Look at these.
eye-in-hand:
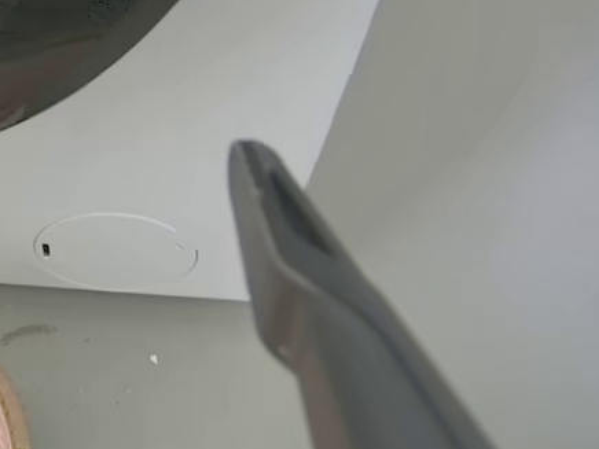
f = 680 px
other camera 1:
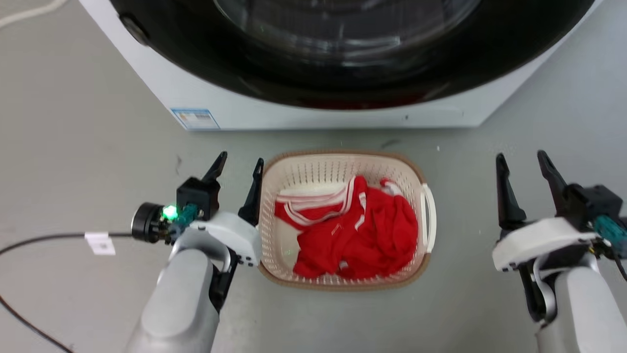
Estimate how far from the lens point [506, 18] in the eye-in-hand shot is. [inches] about 33.9 inches
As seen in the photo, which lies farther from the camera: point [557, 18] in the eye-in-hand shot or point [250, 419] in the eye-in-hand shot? point [557, 18] in the eye-in-hand shot
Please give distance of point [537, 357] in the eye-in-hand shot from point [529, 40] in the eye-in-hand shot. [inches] about 15.4 inches
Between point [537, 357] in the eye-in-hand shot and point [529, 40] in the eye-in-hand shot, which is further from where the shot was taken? point [529, 40] in the eye-in-hand shot
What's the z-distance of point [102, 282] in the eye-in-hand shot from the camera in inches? about 20.1 inches
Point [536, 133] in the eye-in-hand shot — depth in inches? about 29.9 inches
